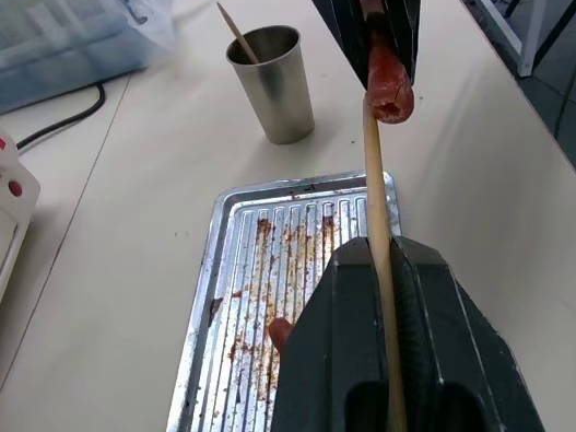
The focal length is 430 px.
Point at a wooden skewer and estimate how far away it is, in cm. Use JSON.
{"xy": [375, 195], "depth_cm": 11.0}
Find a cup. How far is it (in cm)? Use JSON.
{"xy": [271, 83], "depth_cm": 33.7}
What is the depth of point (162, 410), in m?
0.245
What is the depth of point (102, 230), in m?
0.359
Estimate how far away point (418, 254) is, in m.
0.082
